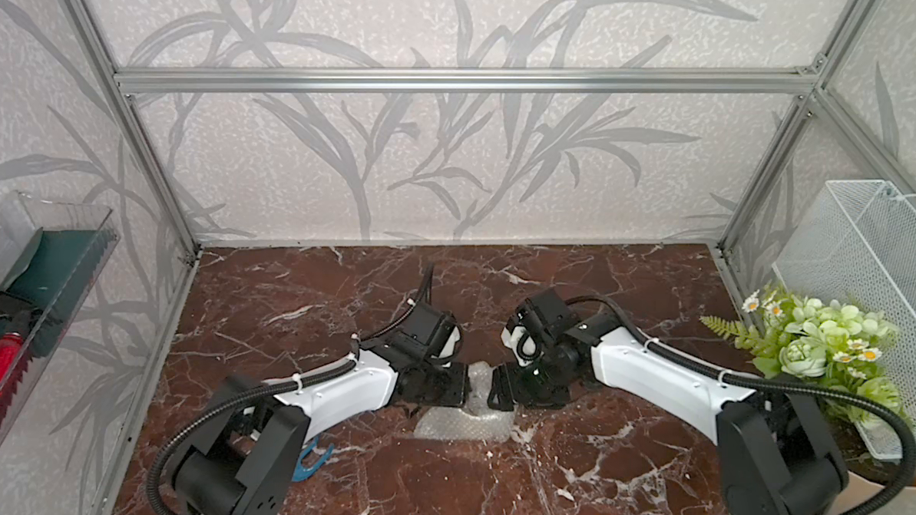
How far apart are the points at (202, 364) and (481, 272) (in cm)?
57.3
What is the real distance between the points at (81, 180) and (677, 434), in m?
1.063
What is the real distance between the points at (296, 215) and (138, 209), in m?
0.301
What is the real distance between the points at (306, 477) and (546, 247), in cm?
67.6
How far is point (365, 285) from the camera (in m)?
1.164
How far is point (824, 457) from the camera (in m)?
0.509
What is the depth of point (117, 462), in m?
0.966
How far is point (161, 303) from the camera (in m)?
1.167
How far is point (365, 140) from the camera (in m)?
1.077
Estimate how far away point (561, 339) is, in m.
0.696
